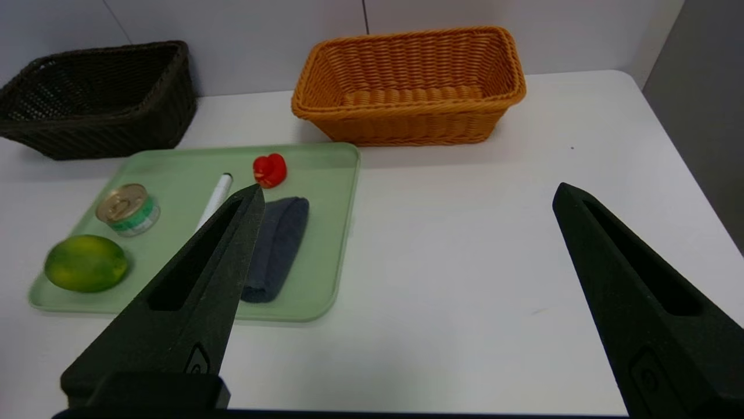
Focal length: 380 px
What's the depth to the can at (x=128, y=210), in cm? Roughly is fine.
46 cm.
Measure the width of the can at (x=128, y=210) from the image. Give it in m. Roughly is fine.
0.07 m.
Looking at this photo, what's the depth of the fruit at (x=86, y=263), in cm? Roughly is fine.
40 cm.
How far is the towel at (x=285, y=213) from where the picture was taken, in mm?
410 mm.
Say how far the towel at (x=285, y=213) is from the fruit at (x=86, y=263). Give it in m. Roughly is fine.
0.22 m.
